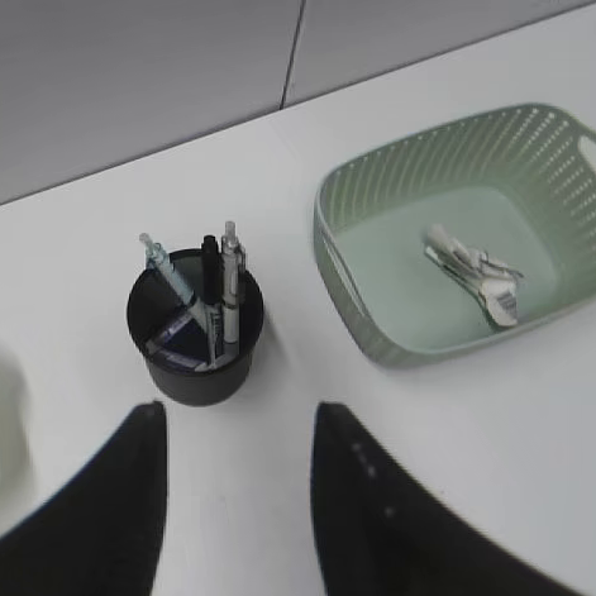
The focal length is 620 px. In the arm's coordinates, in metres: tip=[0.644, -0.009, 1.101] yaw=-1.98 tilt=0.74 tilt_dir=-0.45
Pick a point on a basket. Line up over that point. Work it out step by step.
Basket: pixel (580, 165)
Going straight down, the gripper lands at: (213, 501)
Gap right in the image ~ 0.257 m
Gap up in the image ~ 0.226 m
Image right, in the arm's axes = (cos(yaw), sin(yaw)) = (cos(-1.98), sin(-1.98)) = (-0.398, -0.917)
Image up, in the arm's axes = (-sin(yaw), cos(yaw)) = (0.917, -0.398)
Move = gap right * image right + gap up * image up = 0.257 * (-0.398, -0.917) + 0.226 * (0.917, -0.398) = (0.105, -0.326) m
Goal = tip + move = (0.644, -0.009) + (0.105, -0.326) = (0.749, -0.335) m
Distance to move = sqrt(0.105**2 + (-0.326)**2) = 0.342 m
Lined up before moving (within 0.02 m)? 0.342 >= 0.02, so no
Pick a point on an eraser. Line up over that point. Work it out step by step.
Eraser: pixel (181, 342)
Going straight down, the gripper lands at: (213, 501)
Gap right in the image ~ -0.022 m
Gap up in the image ~ 0.092 m
Image right, in the arm's axes = (cos(yaw), sin(yaw)) = (cos(-1.98), sin(-1.98)) = (-0.398, -0.917)
Image up, in the arm's axes = (-sin(yaw), cos(yaw)) = (0.917, -0.398)
Move = gap right * image right + gap up * image up = -0.022 * (-0.398, -0.917) + 0.092 * (0.917, -0.398) = (0.093, -0.016) m
Goal = tip + move = (0.644, -0.009) + (0.093, -0.016) = (0.737, -0.025) m
Distance to move = sqrt(0.093**2 + (-0.016)**2) = 0.094 m
Lined up before moving (within 0.02 m)? 0.094 >= 0.02, so no
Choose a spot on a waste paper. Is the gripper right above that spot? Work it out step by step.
Waste paper: pixel (472, 266)
Going straight down, the gripper lands at: (213, 501)
Gap right in the image ~ 0.195 m
Gap up in the image ~ 0.169 m
Image right, in the arm's axes = (cos(yaw), sin(yaw)) = (cos(-1.98), sin(-1.98)) = (-0.398, -0.917)
Image up, in the arm's axes = (-sin(yaw), cos(yaw)) = (0.917, -0.398)
Move = gap right * image right + gap up * image up = 0.195 * (-0.398, -0.917) + 0.169 * (0.917, -0.398) = (0.077, -0.246) m
Goal = tip + move = (0.644, -0.009) + (0.077, -0.246) = (0.721, -0.255) m
Distance to move = sqrt(0.077**2 + (-0.246)**2) = 0.258 m
Lined up (within 0.02 m)? 0.258 >= 0.02, so no
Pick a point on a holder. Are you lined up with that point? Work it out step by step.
Holder: pixel (196, 378)
Going straight down, the gripper lands at: (213, 501)
Gap right in the image ~ -0.012 m
Gap up in the image ~ 0.065 m
Image right, in the arm's axes = (cos(yaw), sin(yaw)) = (cos(-1.98), sin(-1.98)) = (-0.398, -0.917)
Image up, in the arm's axes = (-sin(yaw), cos(yaw)) = (0.917, -0.398)
Move = gap right * image right + gap up * image up = -0.012 * (-0.398, -0.917) + 0.065 * (0.917, -0.398) = (0.064, -0.015) m
Goal = tip + move = (0.644, -0.009) + (0.064, -0.015) = (0.708, -0.024) m
Distance to move = sqrt(0.064**2 + (-0.015)**2) = 0.066 m
Lined up (within 0.02 m)? 0.066 >= 0.02, so no
